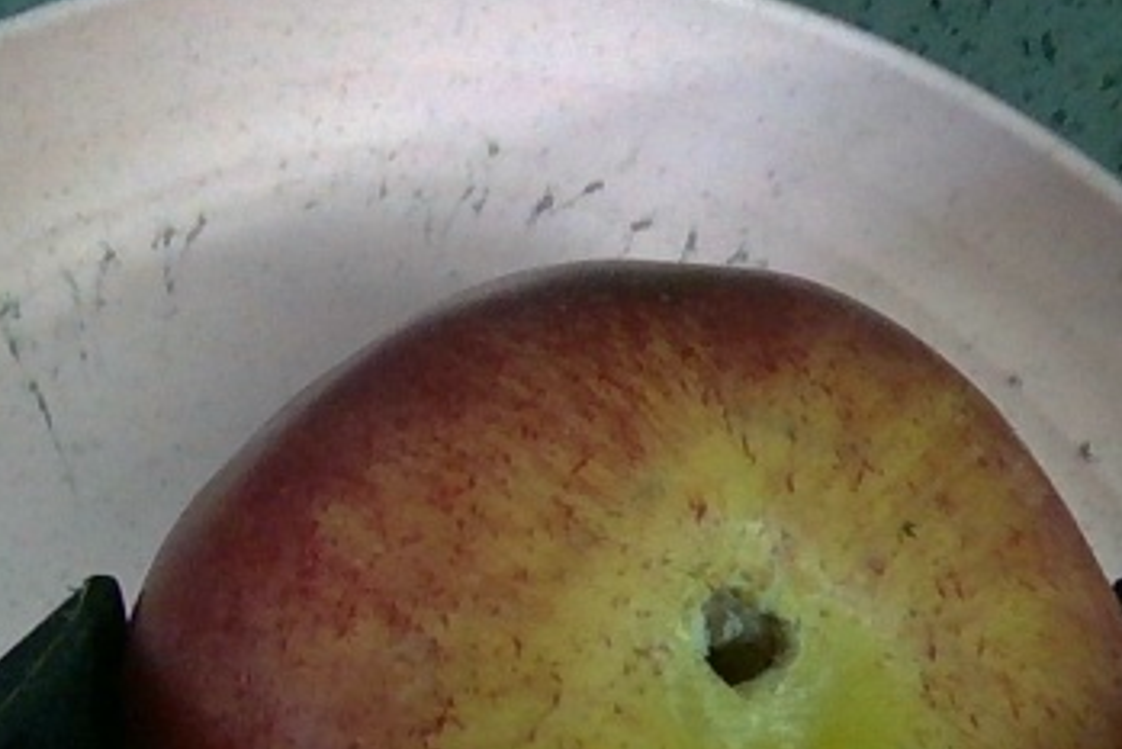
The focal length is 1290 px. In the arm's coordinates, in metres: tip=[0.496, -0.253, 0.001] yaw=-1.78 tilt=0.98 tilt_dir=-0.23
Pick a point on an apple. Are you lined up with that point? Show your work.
Apple: at (638, 708)
Spot straight below the gripper: (596, 629)
Offset right in the image ≈ -0.002 m
Offset up in the image ≈ -0.011 m
Image right, in the arm's axes = (cos(yaw), sin(yaw)) = (cos(-1.78), sin(-1.78)) = (-0.208, -0.978)
Image up, in the arm's axes = (-sin(yaw), cos(yaw)) = (0.978, -0.208)
Move = offset right × image right + offset up × image up = -0.002 × (-0.208, -0.978) + (-0.011) × (0.978, -0.208) = (-0.010, 0.004) m
Target = tip + move = (0.496, -0.253) + (-0.010, 0.004) = (0.486, -0.249) m
Distance to move = √((-0.010)² + 0.004²) = 0.011 m
Lined up (within 0.02 m)? 0.011 < 0.02, so yes
